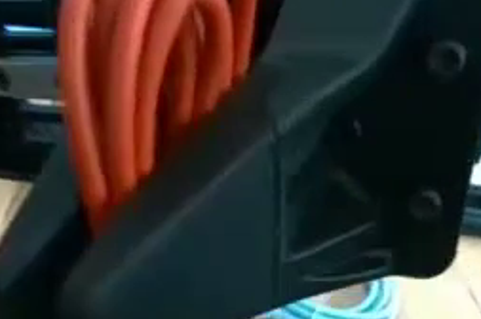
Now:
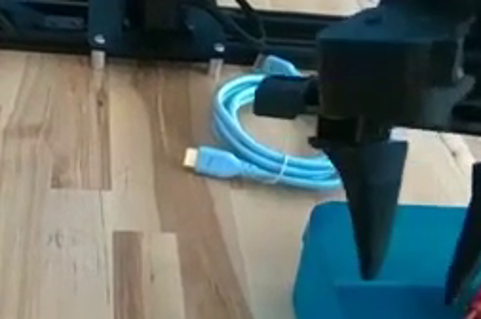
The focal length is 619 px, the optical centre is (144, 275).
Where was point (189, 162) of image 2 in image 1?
hidden
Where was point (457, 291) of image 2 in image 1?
out of view
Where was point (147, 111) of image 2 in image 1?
hidden
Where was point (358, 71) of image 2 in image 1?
moved
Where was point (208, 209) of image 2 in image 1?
out of view
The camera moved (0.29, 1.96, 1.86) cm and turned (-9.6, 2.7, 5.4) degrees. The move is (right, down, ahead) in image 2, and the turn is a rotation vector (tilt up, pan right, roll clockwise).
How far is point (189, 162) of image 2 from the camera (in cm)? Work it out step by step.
In image 1: hidden, so can't triangulate
Depth ≈ 46.8 cm
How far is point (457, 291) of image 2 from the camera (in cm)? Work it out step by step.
In image 1: out of view, so can't triangulate
Depth ≈ 28.5 cm
